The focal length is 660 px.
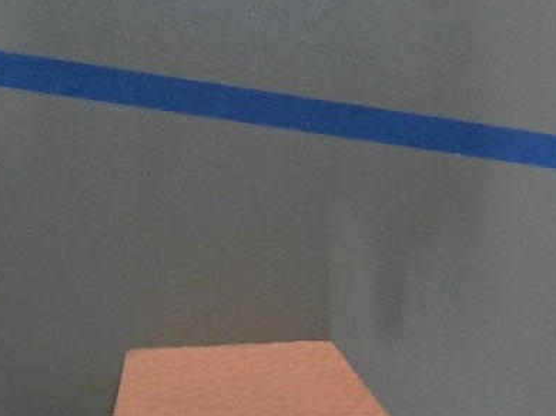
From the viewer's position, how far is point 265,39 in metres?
0.188

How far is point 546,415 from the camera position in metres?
0.217

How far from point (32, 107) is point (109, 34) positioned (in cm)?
3.0

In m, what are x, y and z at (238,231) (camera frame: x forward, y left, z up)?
(0.193, 0.012, -0.007)

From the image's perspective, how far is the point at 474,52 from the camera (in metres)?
0.199

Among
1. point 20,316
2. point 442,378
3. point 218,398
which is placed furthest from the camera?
point 442,378

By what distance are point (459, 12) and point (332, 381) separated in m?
0.112

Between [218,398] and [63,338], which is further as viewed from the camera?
[63,338]

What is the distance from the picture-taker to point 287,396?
0.162 m

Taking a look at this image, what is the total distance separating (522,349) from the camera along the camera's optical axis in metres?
0.213

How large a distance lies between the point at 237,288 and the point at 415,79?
81mm

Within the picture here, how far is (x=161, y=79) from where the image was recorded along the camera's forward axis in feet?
0.604

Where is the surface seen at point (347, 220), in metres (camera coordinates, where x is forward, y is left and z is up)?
(0.199, -0.020, -0.003)

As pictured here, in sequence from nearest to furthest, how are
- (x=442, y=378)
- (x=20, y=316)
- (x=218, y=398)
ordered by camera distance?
1. (x=218, y=398)
2. (x=20, y=316)
3. (x=442, y=378)

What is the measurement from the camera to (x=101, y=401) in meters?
0.192

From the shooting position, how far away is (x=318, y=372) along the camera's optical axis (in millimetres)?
178

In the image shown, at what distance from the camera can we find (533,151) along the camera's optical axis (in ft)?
0.676

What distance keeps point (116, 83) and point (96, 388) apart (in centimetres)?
8.9

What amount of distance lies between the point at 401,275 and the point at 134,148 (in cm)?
8.8

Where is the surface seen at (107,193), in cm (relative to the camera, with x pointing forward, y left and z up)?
(18.5, 4.9, 0.4)

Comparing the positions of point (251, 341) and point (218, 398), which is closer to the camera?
point (218, 398)

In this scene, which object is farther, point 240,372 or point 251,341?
point 251,341

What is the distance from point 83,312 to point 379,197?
0.306 feet
